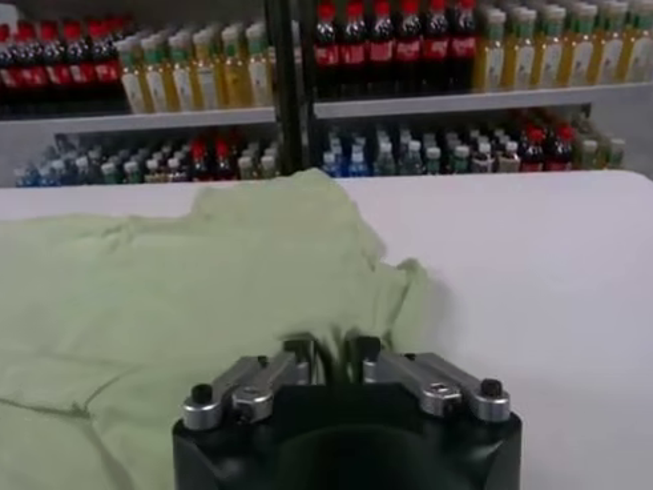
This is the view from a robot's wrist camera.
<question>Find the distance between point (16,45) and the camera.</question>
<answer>1.22 m</answer>
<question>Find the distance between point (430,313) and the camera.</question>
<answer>0.33 m</answer>
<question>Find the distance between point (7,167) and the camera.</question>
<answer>1.42 m</answer>
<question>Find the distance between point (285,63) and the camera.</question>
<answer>1.09 m</answer>
